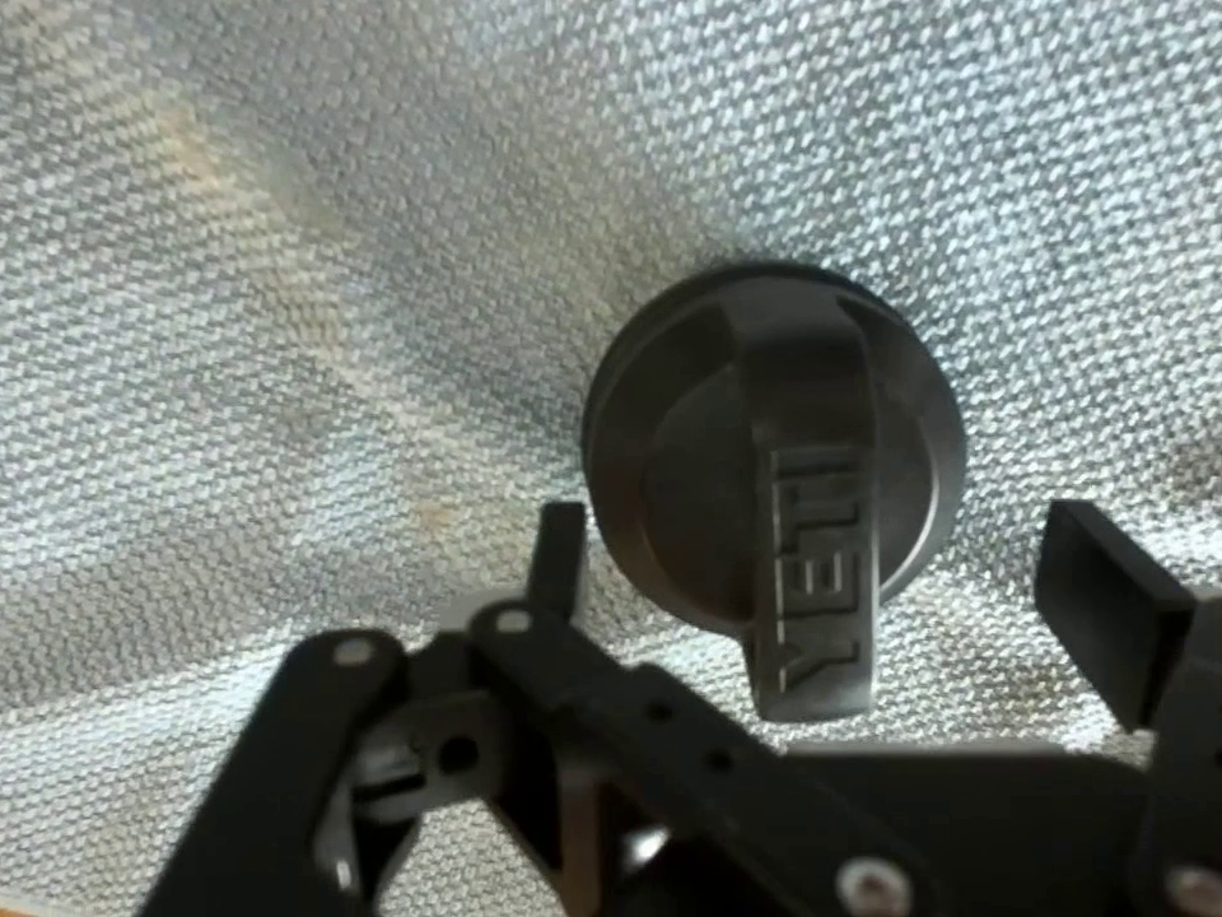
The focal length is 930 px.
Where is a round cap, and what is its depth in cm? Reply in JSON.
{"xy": [694, 473], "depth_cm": 16.3}
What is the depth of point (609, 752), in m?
0.089
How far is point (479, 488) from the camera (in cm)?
23.2
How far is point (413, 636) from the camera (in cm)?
24.3
